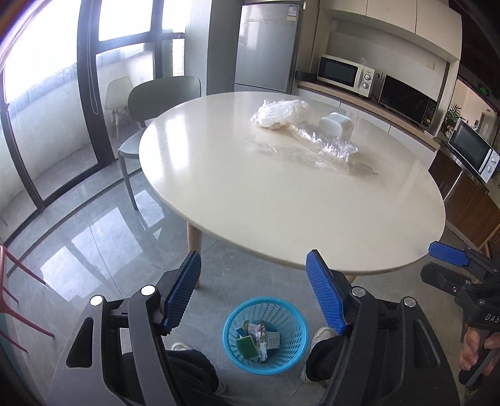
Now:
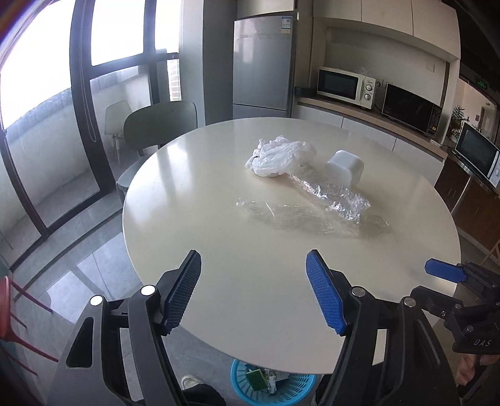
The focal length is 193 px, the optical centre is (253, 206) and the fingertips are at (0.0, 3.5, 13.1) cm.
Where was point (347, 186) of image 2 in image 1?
[339, 136]
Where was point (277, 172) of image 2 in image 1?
[279, 122]
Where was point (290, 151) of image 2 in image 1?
[291, 104]
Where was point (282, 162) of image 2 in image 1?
[284, 112]
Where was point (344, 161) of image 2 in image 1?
[336, 119]
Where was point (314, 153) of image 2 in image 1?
[311, 113]
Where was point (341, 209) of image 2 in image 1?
[333, 149]
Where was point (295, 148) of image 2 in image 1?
[295, 103]
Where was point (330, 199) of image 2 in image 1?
[323, 142]
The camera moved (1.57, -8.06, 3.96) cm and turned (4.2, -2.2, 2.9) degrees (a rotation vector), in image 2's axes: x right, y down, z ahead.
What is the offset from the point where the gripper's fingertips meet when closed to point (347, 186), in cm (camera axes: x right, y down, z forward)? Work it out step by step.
Same point in image 1: (339, 136)
Lens distortion: too large to triangulate
Depth ≈ 28.6 cm
Right of the camera ≈ 15.4 cm
Down from the camera ≈ -3.2 cm
From the fingertips = (right, down, depth) - fingertips = (15.4, -3.2, 28.6) - (0.0, 3.5, 13.1) = (15.4, -6.7, 15.5) cm
Between the fingers? no
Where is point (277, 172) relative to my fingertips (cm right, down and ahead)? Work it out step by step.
Same point in image 1: (279, 122)
Lens distortion: too large to triangulate
Depth ≈ 29.4 cm
Right of the camera = (x - centre x) * depth / focal length = (277 - 253) * 29.4 / 193 = 3.7 cm
Down from the camera = (y - centre y) * depth / focal length = (172 - 206) * 29.4 / 193 = -5.2 cm
From the fingertips = (right, down, depth) - fingertips = (3.7, -5.2, 29.4) - (0.0, 3.5, 13.1) = (3.7, -8.7, 16.3) cm
Between the fingers? no
